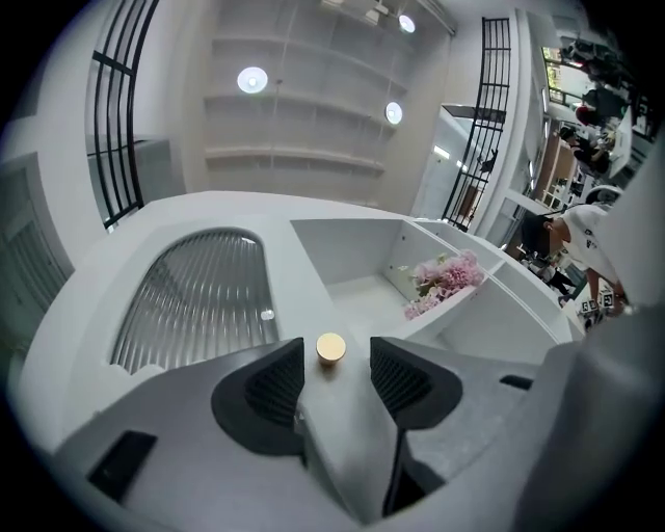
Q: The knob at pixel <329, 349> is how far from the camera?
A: 10.3 cm or so.
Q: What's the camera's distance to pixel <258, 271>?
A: Maybe 17.7 cm.
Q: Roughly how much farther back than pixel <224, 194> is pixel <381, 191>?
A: The gap is 394.7 cm.
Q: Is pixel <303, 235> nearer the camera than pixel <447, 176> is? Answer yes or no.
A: Yes.
